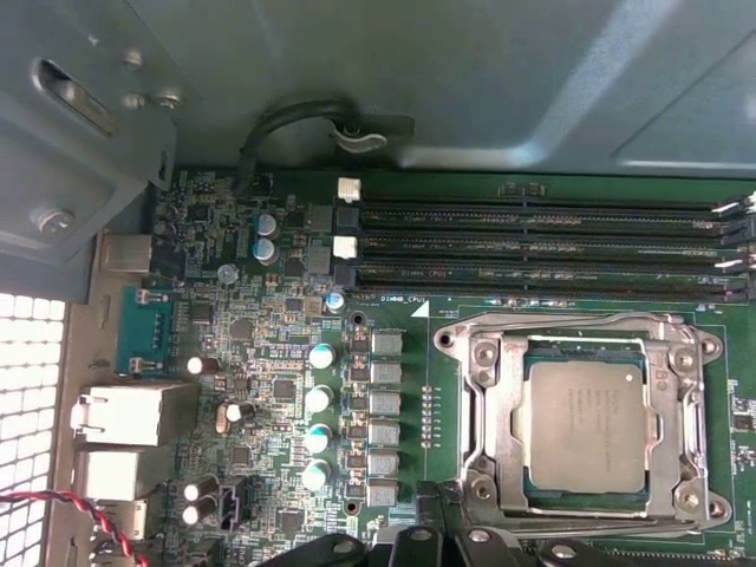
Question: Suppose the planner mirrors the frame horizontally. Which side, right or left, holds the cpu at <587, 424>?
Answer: left

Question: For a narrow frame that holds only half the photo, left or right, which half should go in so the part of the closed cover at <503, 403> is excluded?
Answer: left

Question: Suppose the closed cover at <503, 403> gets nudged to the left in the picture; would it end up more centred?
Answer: yes

